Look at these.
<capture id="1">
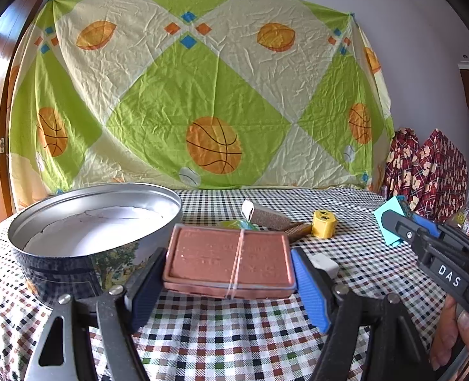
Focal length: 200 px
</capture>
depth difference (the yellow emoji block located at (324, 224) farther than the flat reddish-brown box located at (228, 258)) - 19.3 centimeters
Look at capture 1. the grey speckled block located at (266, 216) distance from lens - 30.2 centimeters
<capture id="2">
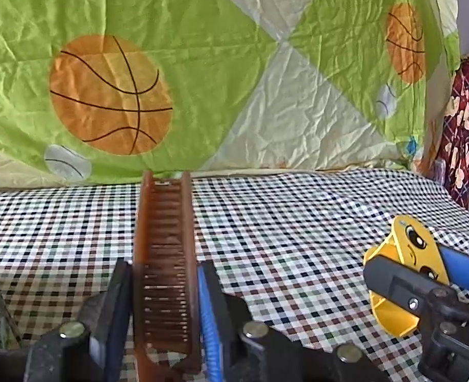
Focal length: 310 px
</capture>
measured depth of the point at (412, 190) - 48.8 centimeters
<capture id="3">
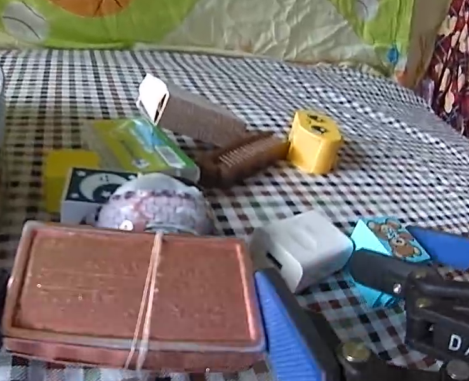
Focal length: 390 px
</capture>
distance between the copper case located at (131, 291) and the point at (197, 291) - 1.9 centimeters
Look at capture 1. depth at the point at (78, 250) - 20.0 centimeters
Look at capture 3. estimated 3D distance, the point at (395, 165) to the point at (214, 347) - 33.0 centimeters
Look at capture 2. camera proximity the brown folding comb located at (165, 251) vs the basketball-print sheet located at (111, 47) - the brown folding comb
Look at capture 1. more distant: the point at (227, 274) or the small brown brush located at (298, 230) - the small brown brush located at (298, 230)
